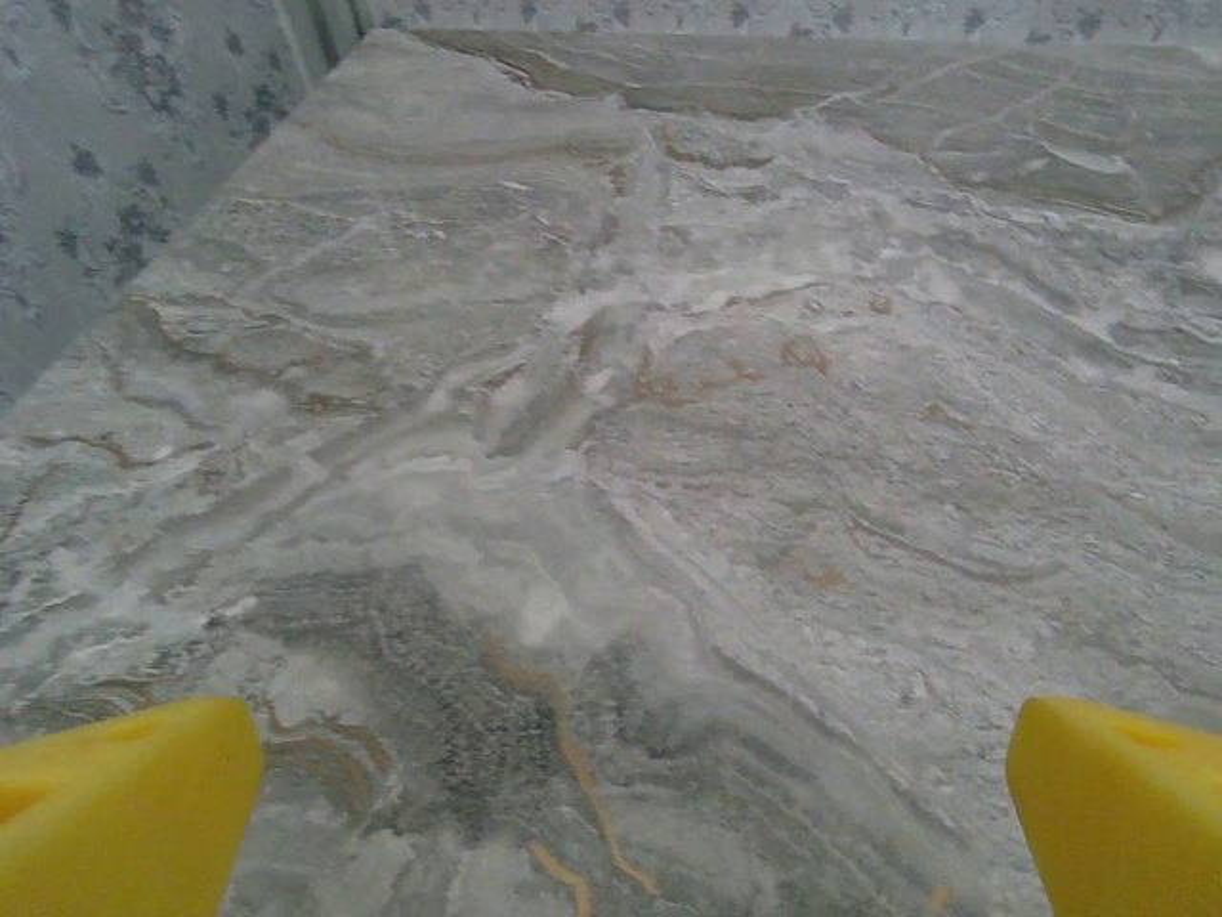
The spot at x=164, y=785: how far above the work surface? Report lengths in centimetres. ~7.8 cm.
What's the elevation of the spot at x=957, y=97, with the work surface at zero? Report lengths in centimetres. ~0.0 cm.
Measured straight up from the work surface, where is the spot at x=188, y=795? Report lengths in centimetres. ~7.3 cm.
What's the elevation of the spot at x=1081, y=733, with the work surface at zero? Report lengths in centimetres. ~7.6 cm.
